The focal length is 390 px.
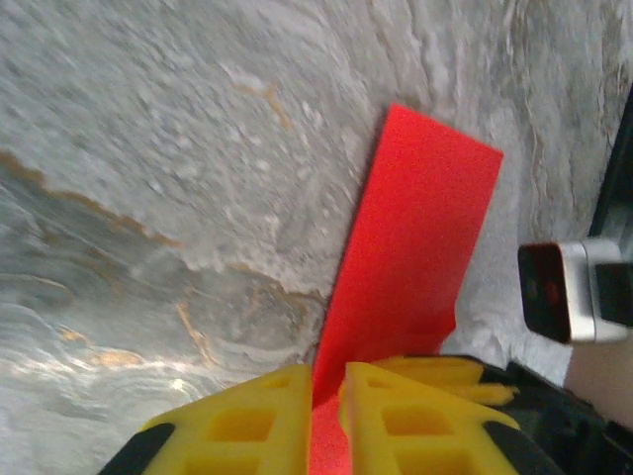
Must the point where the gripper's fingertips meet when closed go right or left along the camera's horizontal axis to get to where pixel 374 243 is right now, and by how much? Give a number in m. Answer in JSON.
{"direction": "right", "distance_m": 0.020}

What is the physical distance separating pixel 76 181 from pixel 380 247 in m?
0.110

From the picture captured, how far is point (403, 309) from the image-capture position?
0.185 meters

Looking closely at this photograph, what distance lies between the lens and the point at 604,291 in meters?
0.142

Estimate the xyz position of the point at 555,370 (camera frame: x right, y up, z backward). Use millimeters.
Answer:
(245, -139, -402)

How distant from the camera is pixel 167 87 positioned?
94 mm

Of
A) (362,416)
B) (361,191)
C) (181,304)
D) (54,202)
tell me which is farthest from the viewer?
(361,191)

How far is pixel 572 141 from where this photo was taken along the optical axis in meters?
0.250

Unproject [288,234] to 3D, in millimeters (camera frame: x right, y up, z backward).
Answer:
(-11, 1, -131)

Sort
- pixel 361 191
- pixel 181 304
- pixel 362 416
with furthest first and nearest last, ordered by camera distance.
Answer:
pixel 361 191
pixel 181 304
pixel 362 416

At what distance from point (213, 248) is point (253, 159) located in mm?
29

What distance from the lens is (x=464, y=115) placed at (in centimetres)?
17.1

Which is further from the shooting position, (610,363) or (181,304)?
(610,363)

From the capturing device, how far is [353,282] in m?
0.158

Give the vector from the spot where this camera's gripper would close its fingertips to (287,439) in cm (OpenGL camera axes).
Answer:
(-0.6, 0.4, 3.4)

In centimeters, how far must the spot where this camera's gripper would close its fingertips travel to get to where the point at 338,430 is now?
9.7

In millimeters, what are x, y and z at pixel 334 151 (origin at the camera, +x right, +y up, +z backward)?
(5, 29, -132)

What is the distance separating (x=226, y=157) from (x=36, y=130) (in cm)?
4.4

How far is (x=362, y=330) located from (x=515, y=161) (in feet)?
0.420

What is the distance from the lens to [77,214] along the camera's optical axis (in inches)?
3.57

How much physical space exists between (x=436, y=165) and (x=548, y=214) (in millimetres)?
144

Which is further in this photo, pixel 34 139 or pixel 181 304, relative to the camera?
pixel 181 304

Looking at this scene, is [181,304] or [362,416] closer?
[362,416]

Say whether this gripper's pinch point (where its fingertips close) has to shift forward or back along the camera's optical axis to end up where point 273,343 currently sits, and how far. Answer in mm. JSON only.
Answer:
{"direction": "forward", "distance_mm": 50}

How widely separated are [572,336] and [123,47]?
17.6 centimetres

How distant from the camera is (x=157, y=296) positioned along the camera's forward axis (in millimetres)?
109

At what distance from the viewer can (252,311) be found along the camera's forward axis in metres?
0.132
